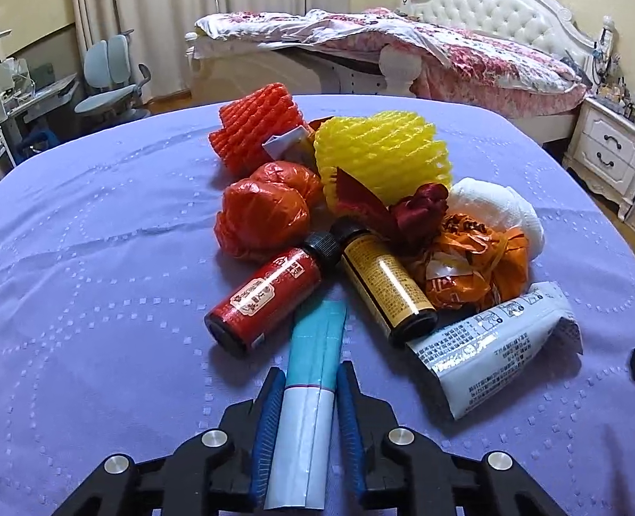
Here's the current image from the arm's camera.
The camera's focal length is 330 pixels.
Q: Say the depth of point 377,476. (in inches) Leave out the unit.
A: 2.4
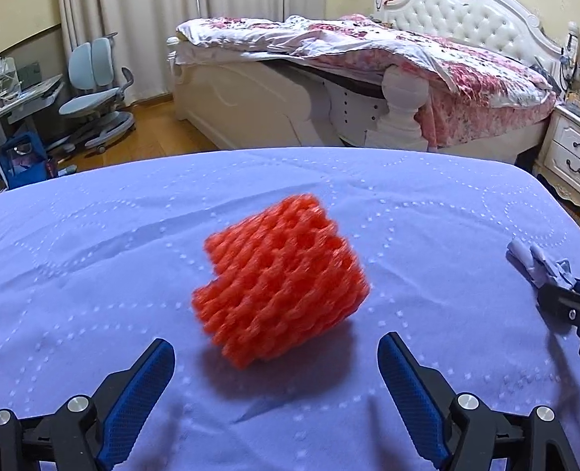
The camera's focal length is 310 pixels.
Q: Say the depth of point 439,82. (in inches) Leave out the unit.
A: 19.0
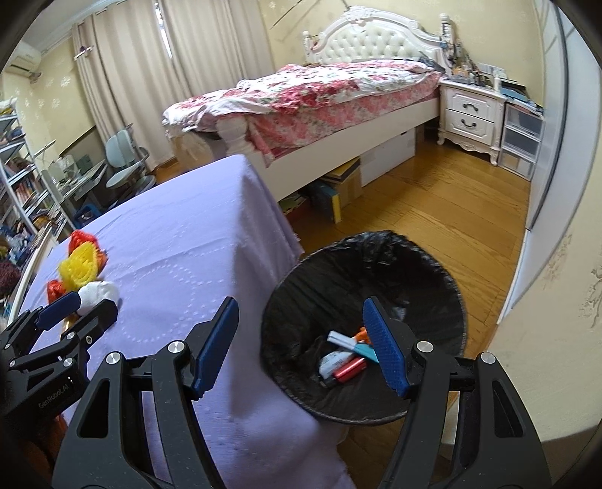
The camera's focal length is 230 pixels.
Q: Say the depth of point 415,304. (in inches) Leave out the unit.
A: 12.7
